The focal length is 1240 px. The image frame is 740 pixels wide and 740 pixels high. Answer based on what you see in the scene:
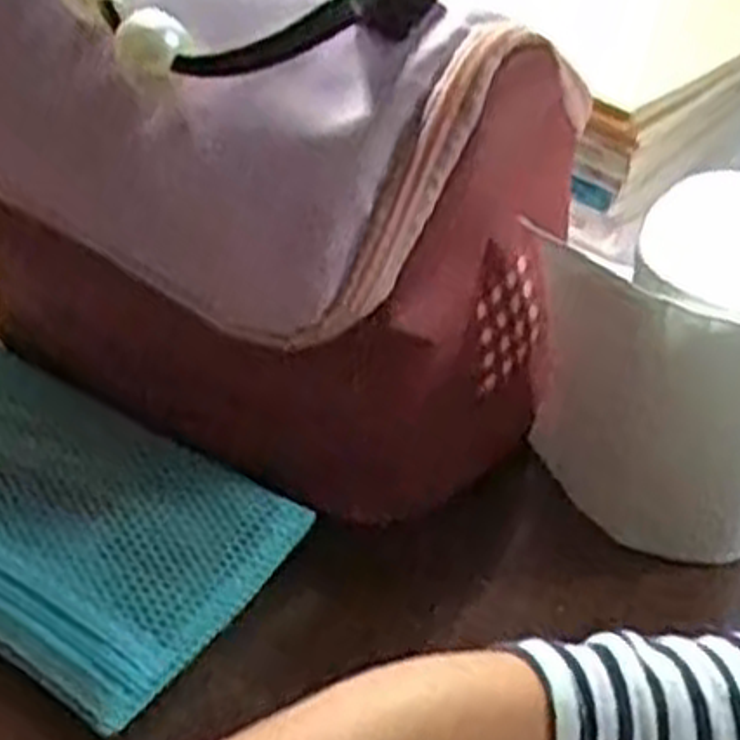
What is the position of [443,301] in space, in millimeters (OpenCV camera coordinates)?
(26, -23, 427)

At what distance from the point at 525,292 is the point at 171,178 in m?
0.14

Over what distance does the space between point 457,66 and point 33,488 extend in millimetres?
226

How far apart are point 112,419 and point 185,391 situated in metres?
0.05

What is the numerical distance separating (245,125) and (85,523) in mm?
159

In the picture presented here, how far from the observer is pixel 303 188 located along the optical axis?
399mm

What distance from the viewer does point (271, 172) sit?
40.5 centimetres

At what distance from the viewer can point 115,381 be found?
20.06 inches

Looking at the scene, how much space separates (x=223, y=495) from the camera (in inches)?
18.48

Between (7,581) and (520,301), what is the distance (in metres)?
0.21

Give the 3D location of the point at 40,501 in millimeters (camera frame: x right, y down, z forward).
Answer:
(-121, 50, 478)

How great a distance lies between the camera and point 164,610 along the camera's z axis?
1.433 feet

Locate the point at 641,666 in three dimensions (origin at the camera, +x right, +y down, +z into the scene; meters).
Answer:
(0.069, 0.076, 0.306)

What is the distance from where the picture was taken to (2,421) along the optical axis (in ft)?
1.70

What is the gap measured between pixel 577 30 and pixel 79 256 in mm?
472

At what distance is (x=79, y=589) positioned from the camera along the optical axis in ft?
1.45

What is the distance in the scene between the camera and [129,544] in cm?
45.7

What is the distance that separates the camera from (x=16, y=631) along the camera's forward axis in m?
0.44
